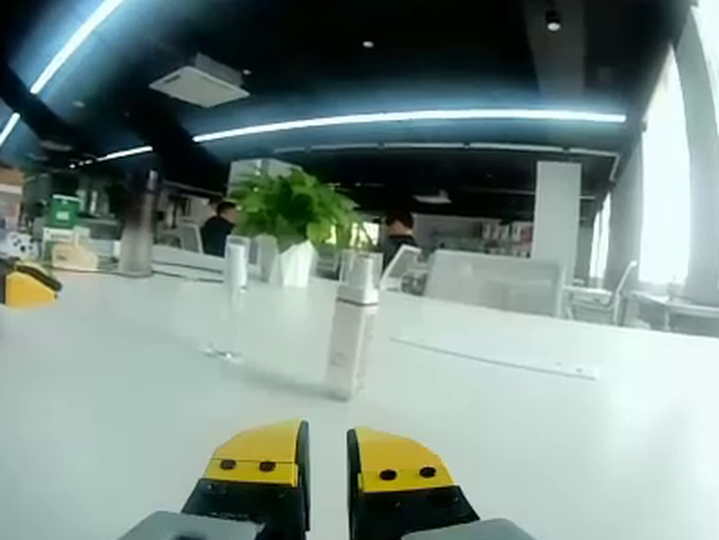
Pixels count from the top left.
1. Does point [344, 11] appear deeper in the image than point [364, 422]?
a) Yes
b) No
a
2. the depth at point [616, 168]?
a) 7.96 m
b) 4.72 m
b
3. How far off is point [522, 217] from whoever took this picture?
a) 3.78 m
b) 5.52 m
b
4. How long would a straight line from point [616, 168] to point [49, 113] be?
a) 4.88 m
b) 15.17 m
c) 8.60 m
d) 2.77 m
c
5. From where the camera sits, does point [49, 113] lie nearer than point [556, 100]?
a) No
b) Yes
a
6. Please determine how far apart point [556, 100] and point [365, 164] are.
a) 5.63 m
b) 1.63 m
c) 3.03 m
c
7. What's the camera depth reading for point [365, 164]?
a) 9.31 m
b) 5.61 m
c) 15.46 m
d) 25.66 m
b
